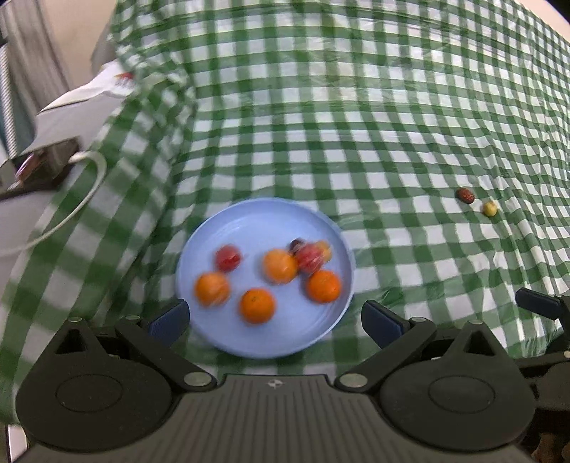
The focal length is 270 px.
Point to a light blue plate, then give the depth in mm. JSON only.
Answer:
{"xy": [249, 221], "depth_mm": 344}

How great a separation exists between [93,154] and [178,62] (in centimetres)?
35.3

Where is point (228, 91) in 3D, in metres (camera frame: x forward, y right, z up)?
(0.486, -0.100, 0.301)

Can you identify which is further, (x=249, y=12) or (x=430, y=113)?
(x=430, y=113)

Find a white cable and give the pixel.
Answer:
(101,169)

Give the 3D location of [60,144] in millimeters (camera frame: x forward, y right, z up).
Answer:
(225, -262, 112)

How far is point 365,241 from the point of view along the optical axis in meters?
0.332

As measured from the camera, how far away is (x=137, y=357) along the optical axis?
0.228 ft

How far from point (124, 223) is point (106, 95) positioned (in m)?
0.233

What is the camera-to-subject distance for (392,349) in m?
0.072

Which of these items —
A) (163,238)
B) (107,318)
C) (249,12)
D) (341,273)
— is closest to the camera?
(107,318)

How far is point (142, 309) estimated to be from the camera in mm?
285

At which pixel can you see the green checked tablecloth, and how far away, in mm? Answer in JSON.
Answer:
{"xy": [356, 125], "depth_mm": 475}

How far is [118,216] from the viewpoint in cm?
26.2

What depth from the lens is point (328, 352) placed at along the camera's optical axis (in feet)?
0.838

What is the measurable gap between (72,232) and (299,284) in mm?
255

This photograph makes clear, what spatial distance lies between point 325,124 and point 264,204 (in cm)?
24.7

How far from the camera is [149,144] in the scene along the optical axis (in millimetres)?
332

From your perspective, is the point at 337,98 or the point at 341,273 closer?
the point at 341,273

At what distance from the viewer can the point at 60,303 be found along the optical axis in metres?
0.169

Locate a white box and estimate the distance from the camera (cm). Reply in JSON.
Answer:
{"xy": [97, 86], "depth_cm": 31.3}
